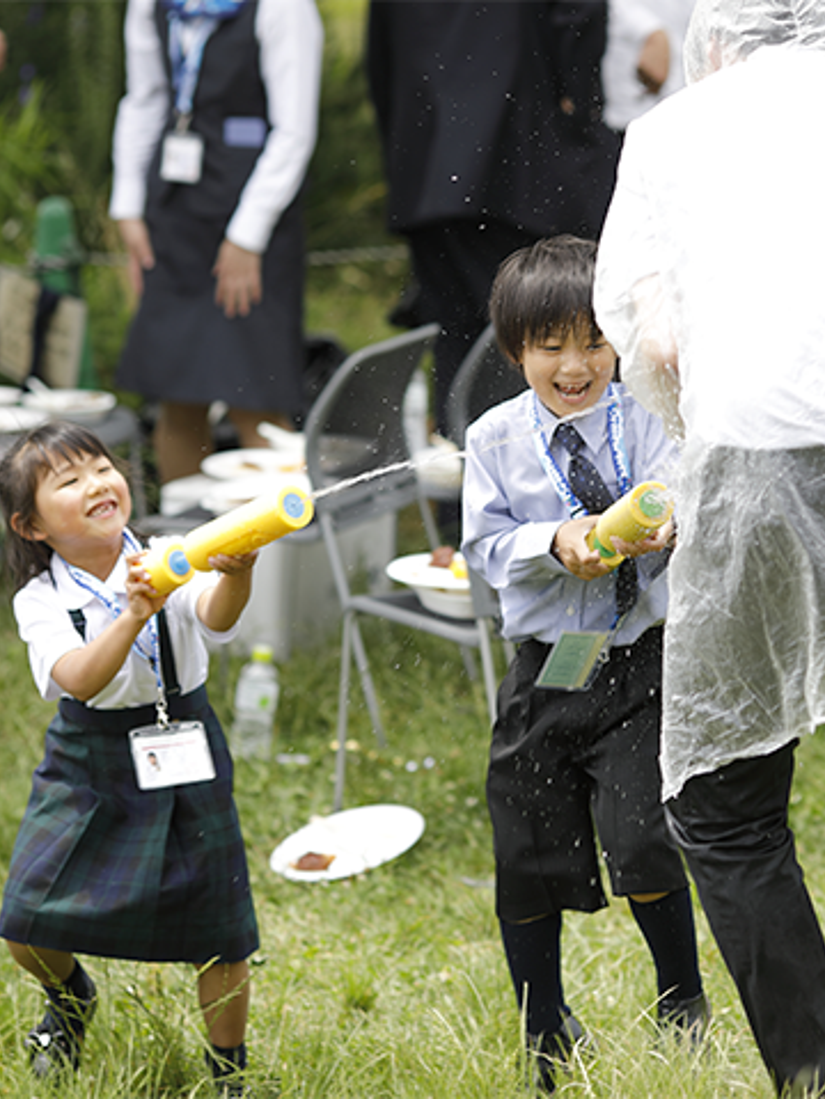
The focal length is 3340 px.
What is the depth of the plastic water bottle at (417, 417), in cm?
925.0
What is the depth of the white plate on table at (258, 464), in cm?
928.1
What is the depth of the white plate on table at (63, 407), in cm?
1043.0
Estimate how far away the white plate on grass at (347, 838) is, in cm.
733.2
